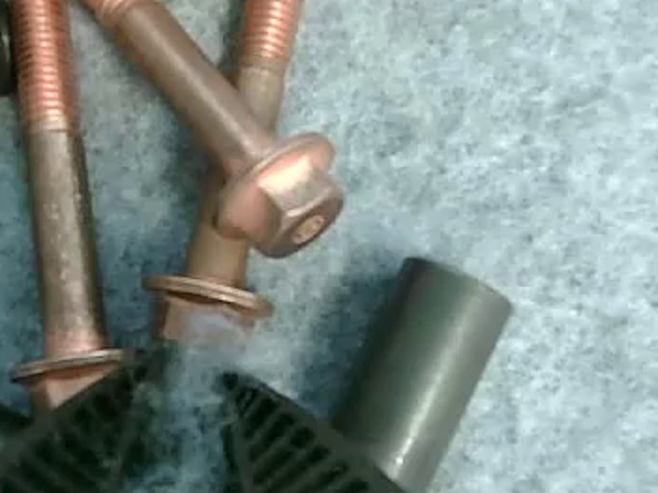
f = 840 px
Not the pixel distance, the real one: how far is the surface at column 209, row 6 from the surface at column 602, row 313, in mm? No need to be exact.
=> 83 mm
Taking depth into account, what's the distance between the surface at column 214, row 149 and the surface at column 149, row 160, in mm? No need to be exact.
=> 21 mm
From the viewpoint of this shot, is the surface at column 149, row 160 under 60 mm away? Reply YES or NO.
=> NO
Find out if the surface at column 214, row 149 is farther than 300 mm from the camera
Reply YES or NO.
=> NO
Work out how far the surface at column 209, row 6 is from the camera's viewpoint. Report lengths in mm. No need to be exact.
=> 144 mm
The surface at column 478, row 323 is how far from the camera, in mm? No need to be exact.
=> 125 mm
